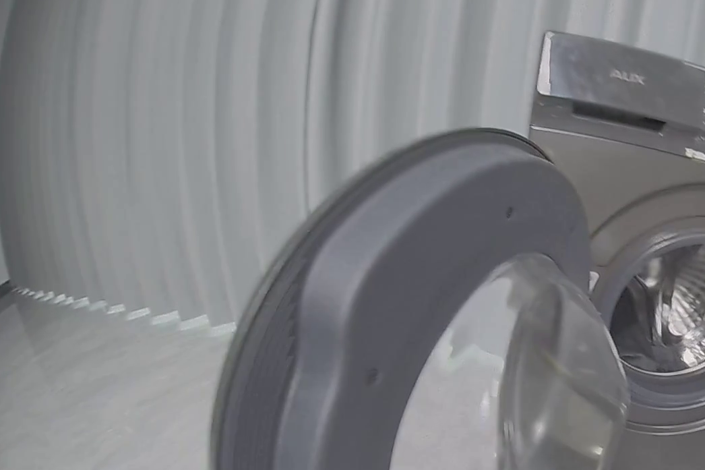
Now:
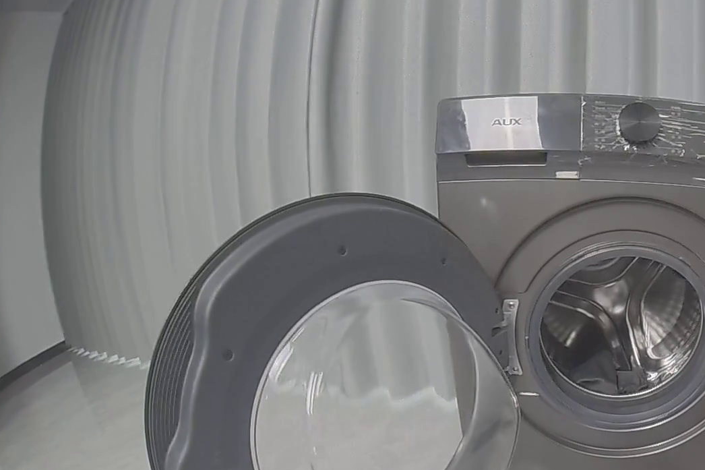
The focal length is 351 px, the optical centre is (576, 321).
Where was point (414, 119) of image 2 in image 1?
[445, 45]
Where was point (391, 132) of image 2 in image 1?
[413, 55]
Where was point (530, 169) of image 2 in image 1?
[643, 136]
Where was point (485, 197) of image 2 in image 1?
[590, 156]
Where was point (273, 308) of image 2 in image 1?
[433, 293]
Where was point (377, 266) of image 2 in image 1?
[531, 234]
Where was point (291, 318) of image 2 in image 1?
[450, 306]
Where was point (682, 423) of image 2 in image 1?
out of view
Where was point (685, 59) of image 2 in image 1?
out of view
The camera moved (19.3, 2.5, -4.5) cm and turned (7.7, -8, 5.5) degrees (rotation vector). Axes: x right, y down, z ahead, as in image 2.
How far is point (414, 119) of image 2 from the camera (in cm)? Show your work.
Match in image 1: (445, 45)
Lens distortion: too large to triangulate
Estimated depth ≈ 89.6 cm
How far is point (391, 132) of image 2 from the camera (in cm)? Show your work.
Match in image 1: (413, 55)
Lens distortion: too large to triangulate
Estimated depth ≈ 93.1 cm
